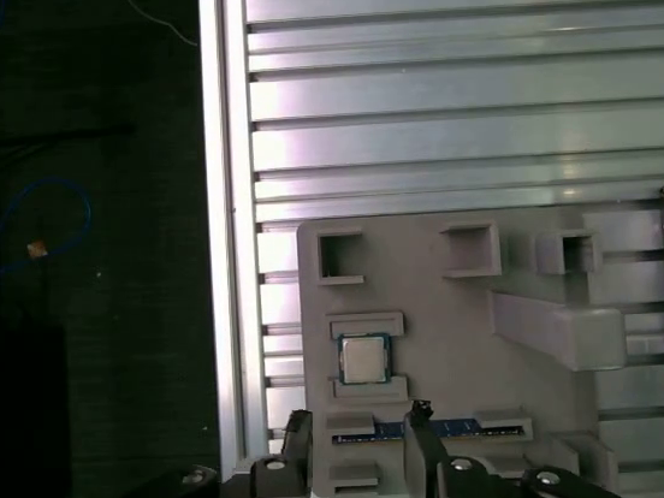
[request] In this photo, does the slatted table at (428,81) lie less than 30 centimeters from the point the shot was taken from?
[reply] No.
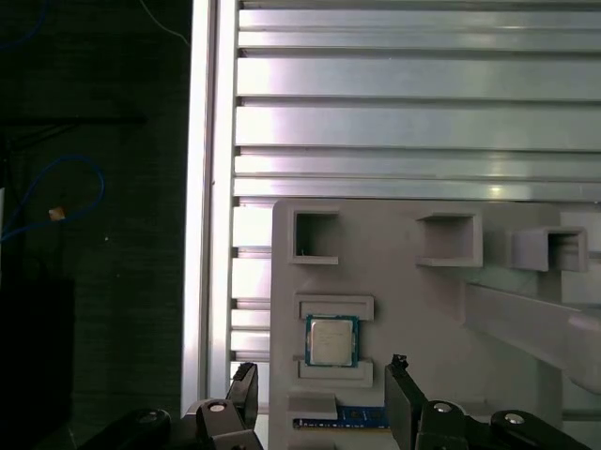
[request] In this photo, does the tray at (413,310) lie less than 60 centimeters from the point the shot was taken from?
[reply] Yes.
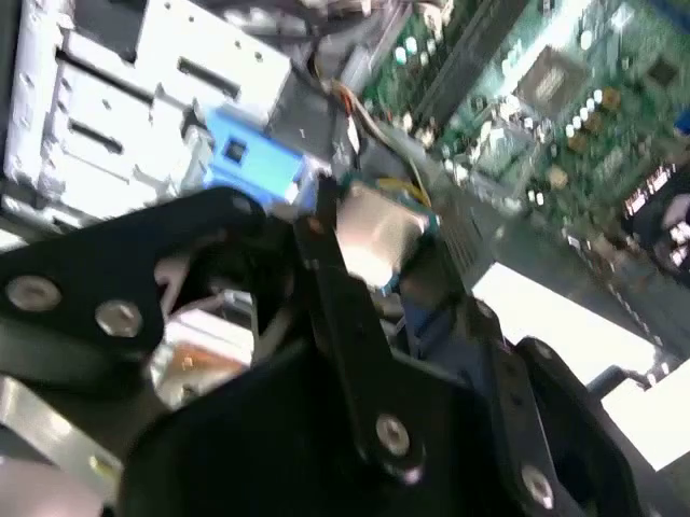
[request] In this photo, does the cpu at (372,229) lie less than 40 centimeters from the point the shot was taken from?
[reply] Yes.
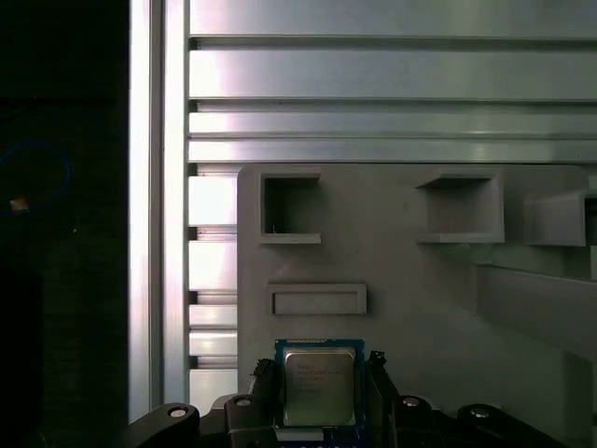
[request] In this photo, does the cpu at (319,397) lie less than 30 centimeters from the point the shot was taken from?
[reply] Yes.
